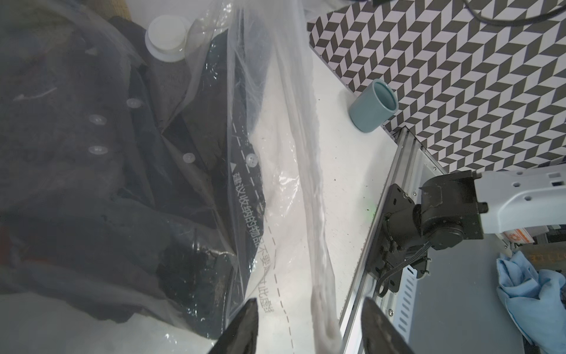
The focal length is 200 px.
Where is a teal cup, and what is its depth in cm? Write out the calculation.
Position in the image: (372, 107)
Opposite edges: (359, 95), (387, 119)
Size in the image = √((387 - 359)² + (119 - 95)²) = 37 px
Actual size ≈ 7.3 cm
Depth = focal length × actual size / size in the image = 200 × 7.3 / 37 = 39.5 cm
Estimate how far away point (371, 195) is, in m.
0.394
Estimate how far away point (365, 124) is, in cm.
42.7
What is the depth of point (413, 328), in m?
0.326
